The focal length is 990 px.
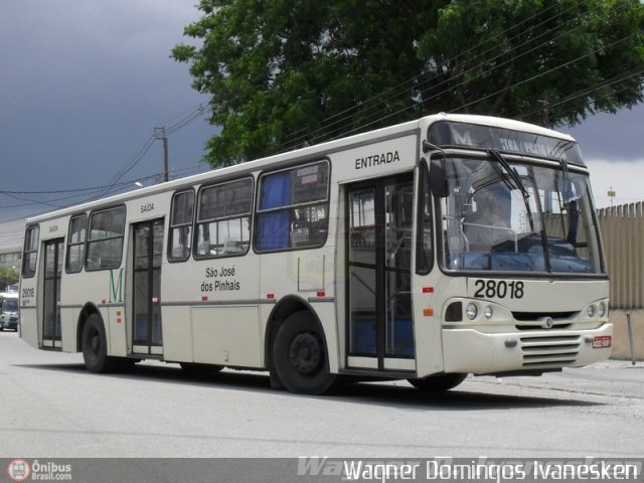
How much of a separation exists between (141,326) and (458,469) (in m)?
10.4

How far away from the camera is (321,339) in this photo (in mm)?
12102

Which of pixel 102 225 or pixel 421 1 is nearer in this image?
pixel 102 225

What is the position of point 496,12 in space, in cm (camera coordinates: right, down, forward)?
(407, -533, 2317)

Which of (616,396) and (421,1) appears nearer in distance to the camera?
(616,396)

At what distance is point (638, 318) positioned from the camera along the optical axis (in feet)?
63.1

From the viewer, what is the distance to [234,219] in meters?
13.9

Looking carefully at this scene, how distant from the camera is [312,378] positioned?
12.3 meters

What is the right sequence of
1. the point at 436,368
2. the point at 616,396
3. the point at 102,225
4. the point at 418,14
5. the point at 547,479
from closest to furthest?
the point at 547,479, the point at 436,368, the point at 616,396, the point at 102,225, the point at 418,14

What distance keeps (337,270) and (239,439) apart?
3.75 metres

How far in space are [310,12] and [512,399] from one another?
17618 mm

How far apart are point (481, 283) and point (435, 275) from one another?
0.49 m

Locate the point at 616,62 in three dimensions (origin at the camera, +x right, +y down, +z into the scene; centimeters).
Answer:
(752, -457, 2542)

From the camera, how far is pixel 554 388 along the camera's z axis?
14.0m

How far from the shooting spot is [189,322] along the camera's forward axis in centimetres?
1481

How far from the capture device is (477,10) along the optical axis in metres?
22.7

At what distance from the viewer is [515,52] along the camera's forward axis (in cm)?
2455

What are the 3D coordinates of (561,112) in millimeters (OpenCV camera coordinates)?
(5992, -3228, 24828)

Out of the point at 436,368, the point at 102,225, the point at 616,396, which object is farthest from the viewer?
the point at 102,225

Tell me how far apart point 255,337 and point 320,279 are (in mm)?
1747

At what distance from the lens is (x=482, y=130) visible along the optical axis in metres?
11.0

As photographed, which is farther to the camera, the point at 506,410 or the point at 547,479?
the point at 506,410

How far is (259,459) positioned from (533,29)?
62.1ft
